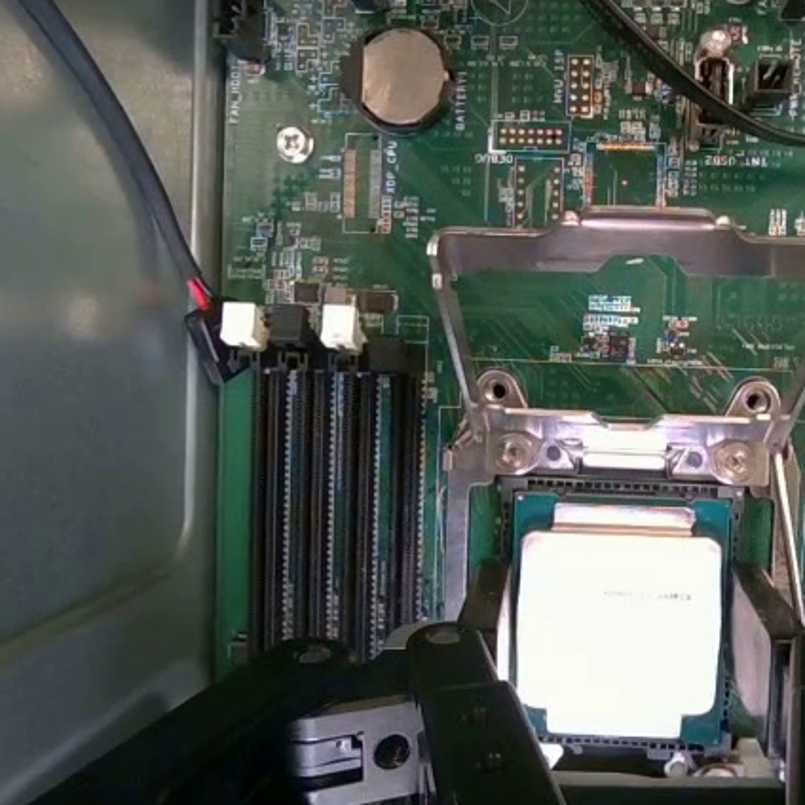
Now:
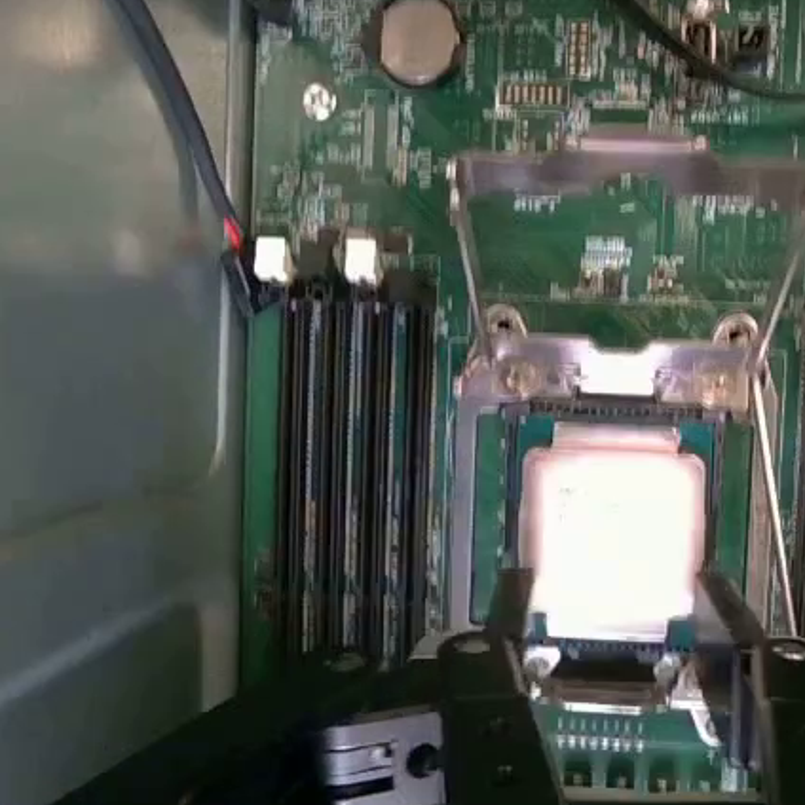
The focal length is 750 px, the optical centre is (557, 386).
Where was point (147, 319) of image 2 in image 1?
[96, 401]
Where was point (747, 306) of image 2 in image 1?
[767, 372]
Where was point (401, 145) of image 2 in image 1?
[385, 193]
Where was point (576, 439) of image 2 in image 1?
[579, 520]
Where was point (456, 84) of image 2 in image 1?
[445, 125]
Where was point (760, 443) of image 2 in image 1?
[781, 523]
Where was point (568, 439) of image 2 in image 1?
[571, 520]
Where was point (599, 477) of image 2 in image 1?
[604, 562]
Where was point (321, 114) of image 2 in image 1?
[297, 159]
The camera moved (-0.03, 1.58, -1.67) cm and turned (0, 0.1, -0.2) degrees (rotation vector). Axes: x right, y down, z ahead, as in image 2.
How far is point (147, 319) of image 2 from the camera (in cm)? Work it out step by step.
In image 1: (96, 401)
Lens distortion: small
Corrected for the turn = (96, 401) rotated by (0, -0.1, 0.2) degrees = (94, 399)
Shift in y = 399 - 319 = 80 px
Pixels from centre = 399 - 386 = 13 px
Depth = (focal length * move down - pixels from centre * move ahead) / shift = (750 * 1.58 - 13 * (-1.67)) / 80 = (1185 - (-21.71)) / 80 = 1206.71 / 80 = 15.1 cm
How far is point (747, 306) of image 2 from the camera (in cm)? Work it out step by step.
In image 1: (767, 372)
Lens distortion: small
Corrected for the turn = (767, 372) rotated by (0, -0.1, 0.2) degrees = (766, 373)
Shift in y = 373 - 306 = 67 px
Pixels from centre = 373 - 386 = -13 px
Depth = (focal length * move down - pixels from centre * move ahead) / shift = (750 * 1.58 - (-13) * (-1.67)) / 67 = (1185 - 21.71) / 67 = 1163.29 / 67 = 17.4 cm
